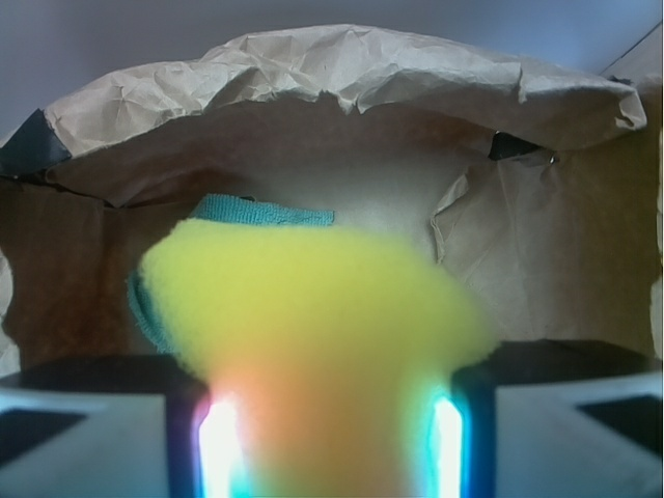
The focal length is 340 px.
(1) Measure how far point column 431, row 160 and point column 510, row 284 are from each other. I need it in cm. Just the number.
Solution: 8.6
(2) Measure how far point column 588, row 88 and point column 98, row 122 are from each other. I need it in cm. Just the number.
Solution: 16.8
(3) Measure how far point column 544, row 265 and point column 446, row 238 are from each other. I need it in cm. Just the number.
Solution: 5.5
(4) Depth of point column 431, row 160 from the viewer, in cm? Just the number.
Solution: 20.4
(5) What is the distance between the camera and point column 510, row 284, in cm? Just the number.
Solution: 19.3
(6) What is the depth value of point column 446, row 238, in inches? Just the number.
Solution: 7.9
